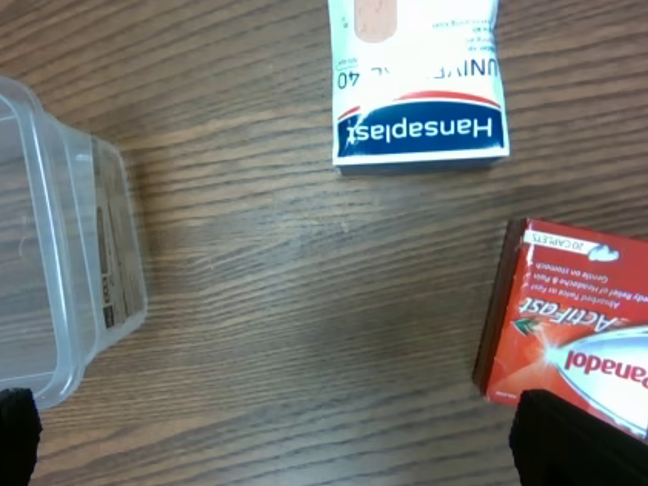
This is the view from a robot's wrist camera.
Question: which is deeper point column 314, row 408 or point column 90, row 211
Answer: Point column 314, row 408

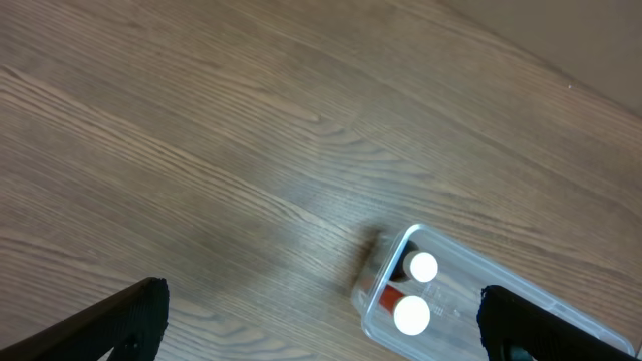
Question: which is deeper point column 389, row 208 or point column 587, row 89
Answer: Point column 587, row 89

